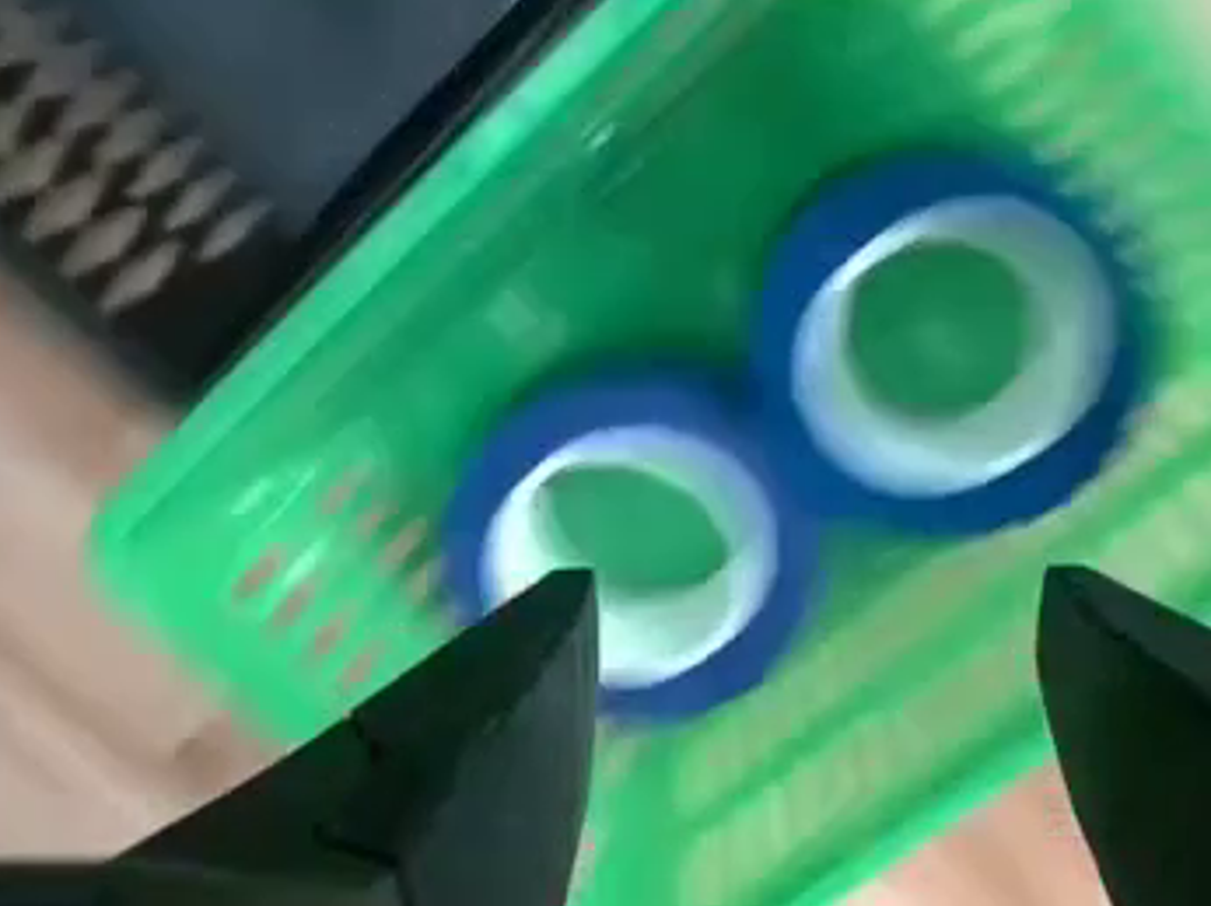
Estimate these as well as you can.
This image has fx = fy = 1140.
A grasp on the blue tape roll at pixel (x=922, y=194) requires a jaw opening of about 6.0 cm.
